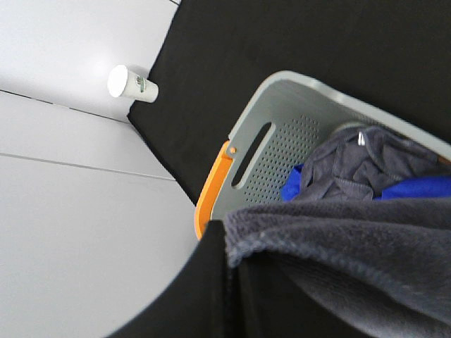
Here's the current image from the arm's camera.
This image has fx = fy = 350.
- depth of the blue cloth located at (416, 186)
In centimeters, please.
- 41.9 cm
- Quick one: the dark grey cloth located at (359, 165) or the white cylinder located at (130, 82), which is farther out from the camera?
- the white cylinder
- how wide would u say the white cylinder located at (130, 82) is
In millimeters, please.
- 75 mm
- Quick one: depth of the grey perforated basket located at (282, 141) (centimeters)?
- 51.4 cm
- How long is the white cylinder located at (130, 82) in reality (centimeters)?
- 14.2 cm
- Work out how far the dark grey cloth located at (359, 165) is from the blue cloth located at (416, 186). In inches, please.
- 2.8 in
